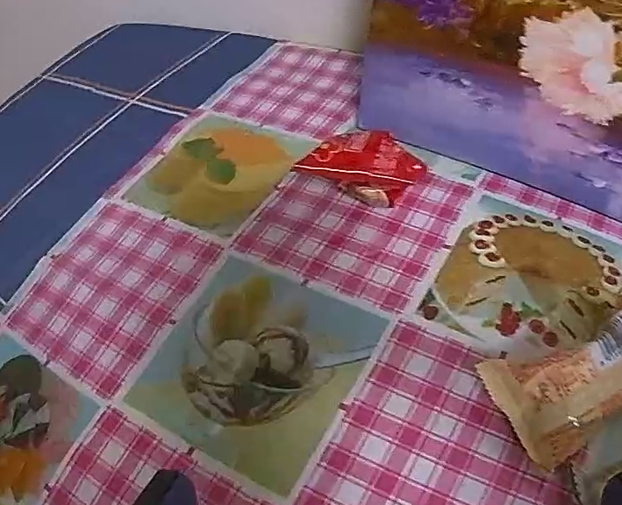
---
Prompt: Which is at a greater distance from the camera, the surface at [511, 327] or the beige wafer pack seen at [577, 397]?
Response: surface at [511, 327]

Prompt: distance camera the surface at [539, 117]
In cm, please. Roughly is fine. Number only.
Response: 33

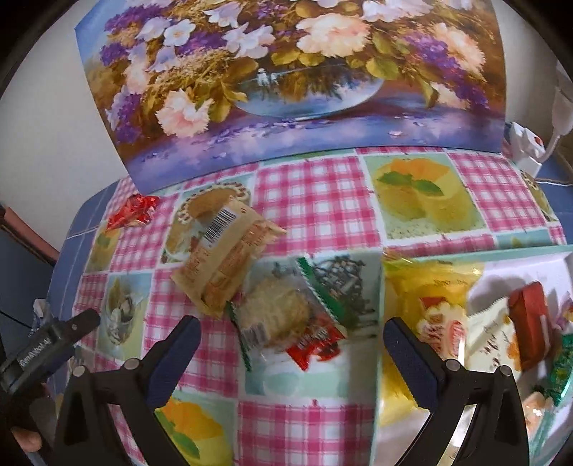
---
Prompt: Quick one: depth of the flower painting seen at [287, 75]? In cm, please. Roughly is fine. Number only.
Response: 18

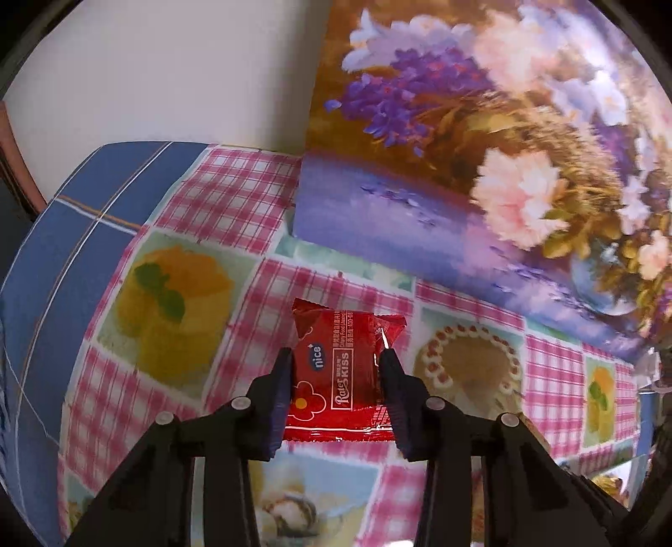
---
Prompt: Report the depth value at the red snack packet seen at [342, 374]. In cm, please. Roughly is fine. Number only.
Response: 11

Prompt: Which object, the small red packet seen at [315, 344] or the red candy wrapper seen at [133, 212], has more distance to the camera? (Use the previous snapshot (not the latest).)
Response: red candy wrapper

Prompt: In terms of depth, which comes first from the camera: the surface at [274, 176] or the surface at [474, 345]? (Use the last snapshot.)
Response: surface at [474, 345]

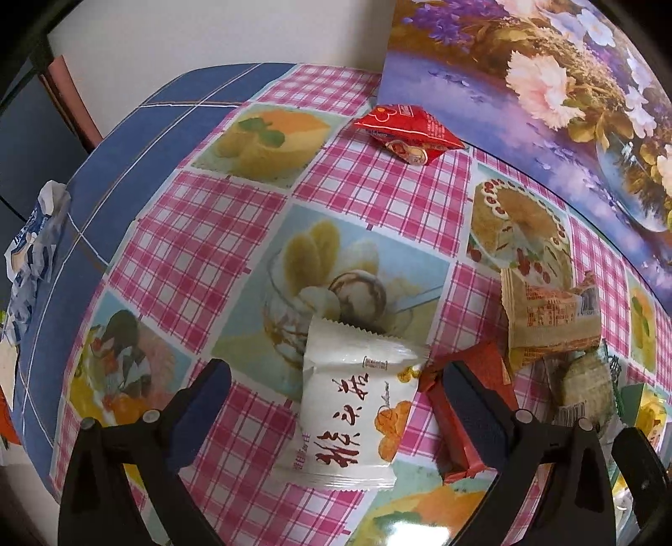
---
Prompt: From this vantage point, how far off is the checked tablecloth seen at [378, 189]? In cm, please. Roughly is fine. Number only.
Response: 18

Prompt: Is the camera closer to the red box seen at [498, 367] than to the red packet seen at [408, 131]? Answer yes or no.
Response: Yes.

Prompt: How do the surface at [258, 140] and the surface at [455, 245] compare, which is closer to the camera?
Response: surface at [455, 245]

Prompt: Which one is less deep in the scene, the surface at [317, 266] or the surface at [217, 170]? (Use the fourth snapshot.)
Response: surface at [317, 266]

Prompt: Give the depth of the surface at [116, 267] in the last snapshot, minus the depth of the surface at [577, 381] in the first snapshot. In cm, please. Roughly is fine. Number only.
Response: -6

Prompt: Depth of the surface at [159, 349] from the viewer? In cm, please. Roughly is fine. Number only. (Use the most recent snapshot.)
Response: 14

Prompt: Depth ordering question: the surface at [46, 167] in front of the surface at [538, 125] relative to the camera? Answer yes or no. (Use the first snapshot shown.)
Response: No.

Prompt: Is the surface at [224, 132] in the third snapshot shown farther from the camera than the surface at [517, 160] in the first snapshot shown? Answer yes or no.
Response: No.

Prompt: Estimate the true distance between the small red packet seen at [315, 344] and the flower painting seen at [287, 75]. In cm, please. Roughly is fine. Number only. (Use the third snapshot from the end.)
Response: 26

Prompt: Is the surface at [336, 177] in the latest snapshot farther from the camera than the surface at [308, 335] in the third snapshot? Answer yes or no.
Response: Yes.

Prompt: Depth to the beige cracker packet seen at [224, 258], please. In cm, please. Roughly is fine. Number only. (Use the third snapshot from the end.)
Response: 17

